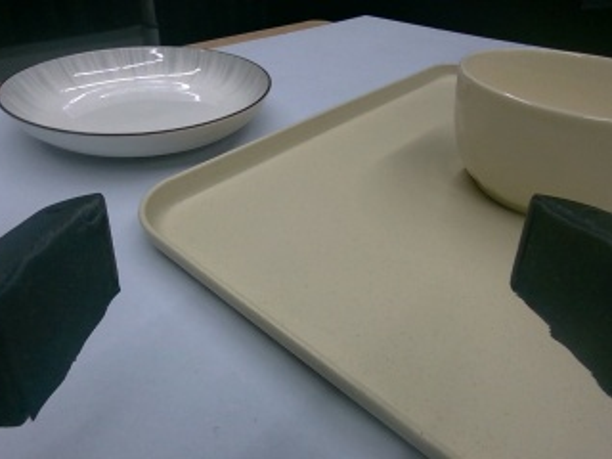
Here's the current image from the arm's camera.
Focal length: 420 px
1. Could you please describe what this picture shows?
A cream tray with a matching bowl on it sits on a white surface beside a shallow white dish with a dark rim, with two dark gripper fingers at the sides of the view.
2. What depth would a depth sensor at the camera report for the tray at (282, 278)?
18 cm.
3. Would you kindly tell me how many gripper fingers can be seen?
There are two gripper fingers in view.
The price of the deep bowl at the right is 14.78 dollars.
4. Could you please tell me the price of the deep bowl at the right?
The deep bowl at the right costs 14.78 dollars.
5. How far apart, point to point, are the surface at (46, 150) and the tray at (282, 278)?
19 cm.
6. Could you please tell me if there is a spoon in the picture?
No, there is no spoon in view.
